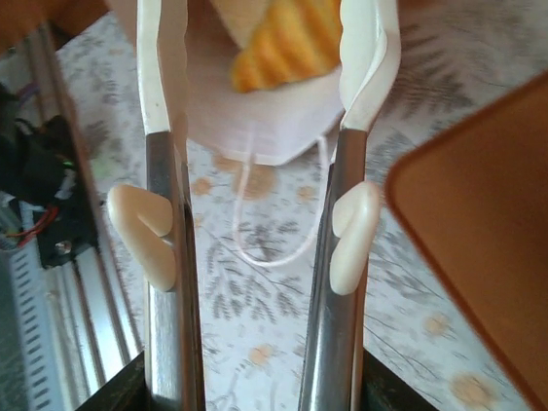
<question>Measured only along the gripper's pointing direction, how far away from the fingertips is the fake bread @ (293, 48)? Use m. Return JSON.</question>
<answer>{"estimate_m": 0.276}</answer>
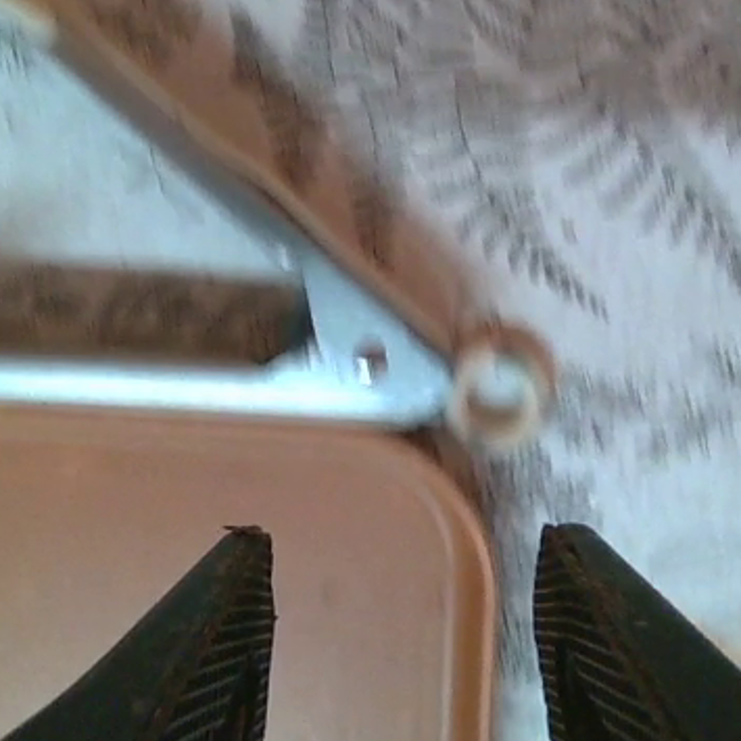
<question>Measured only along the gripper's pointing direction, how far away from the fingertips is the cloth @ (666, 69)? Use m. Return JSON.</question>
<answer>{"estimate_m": 0.093}</answer>
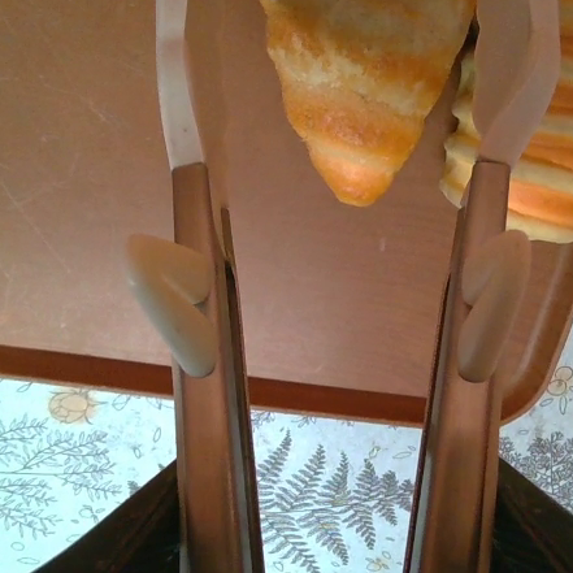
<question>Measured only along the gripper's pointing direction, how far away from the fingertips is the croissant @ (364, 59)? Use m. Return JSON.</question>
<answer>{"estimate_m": 0.094}</answer>
